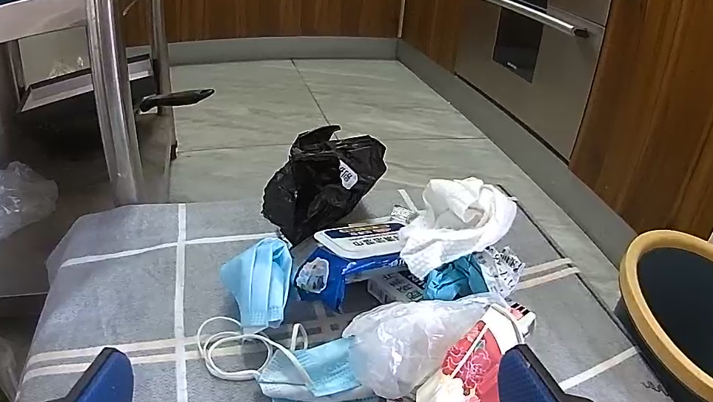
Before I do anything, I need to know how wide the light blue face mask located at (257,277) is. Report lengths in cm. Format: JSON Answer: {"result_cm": 4.8}
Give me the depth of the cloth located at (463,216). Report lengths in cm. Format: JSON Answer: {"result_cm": 32.4}
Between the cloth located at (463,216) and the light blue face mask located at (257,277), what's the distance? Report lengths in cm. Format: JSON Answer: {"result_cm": 15.8}
